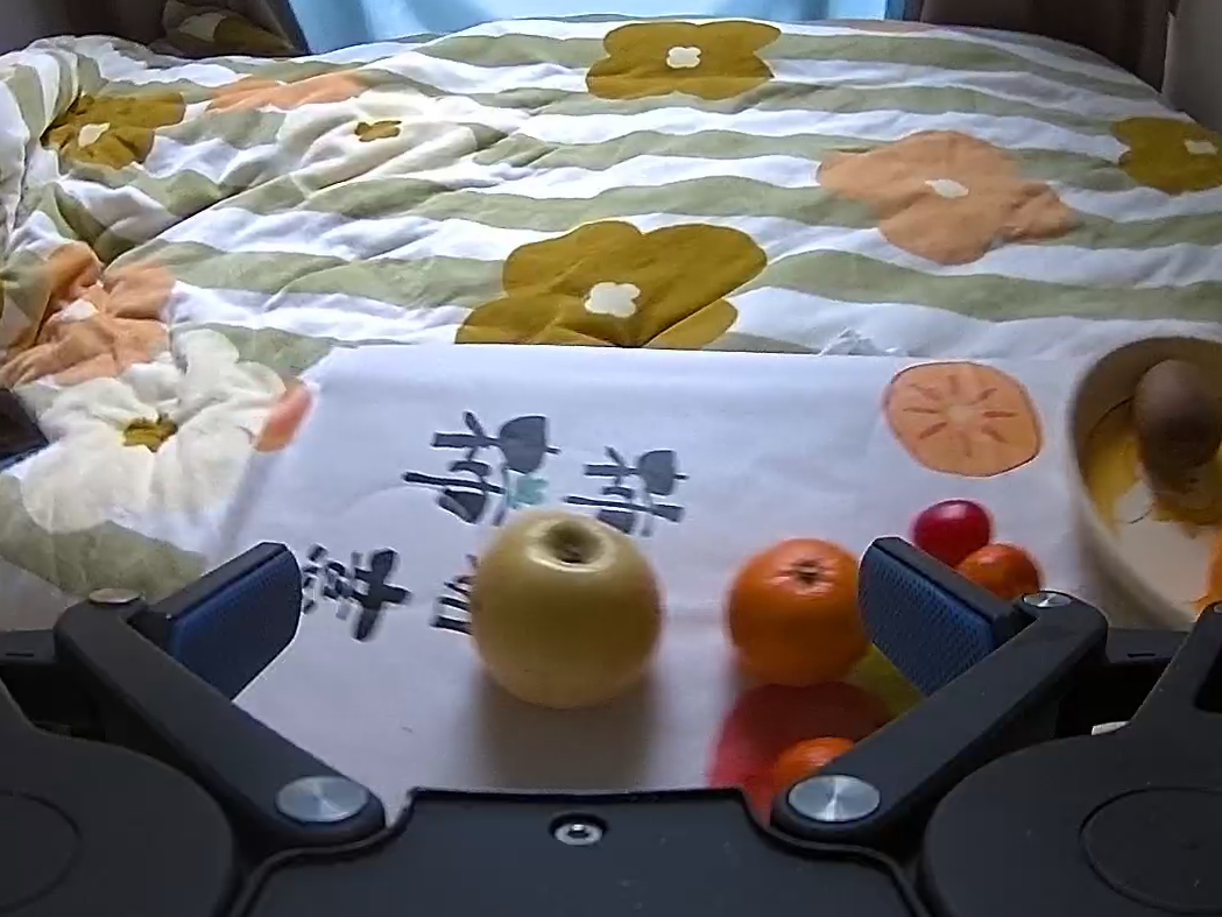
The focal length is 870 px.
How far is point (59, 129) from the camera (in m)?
1.078
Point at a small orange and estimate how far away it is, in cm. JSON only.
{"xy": [797, 630], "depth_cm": 29.2}
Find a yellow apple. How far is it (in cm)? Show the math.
Location: (564, 593)
Edge pixels: (471, 609), (661, 609)
Size in the image = 661 - 471 = 190 px
Physical size: about 6.8 cm
Depth = focal length * physical size / size in the image = 870 * 6.8 / 190 = 31.1 cm
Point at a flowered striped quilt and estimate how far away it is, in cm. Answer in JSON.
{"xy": [129, 235], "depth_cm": 99.6}
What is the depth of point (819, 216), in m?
0.885
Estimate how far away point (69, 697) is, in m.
0.084
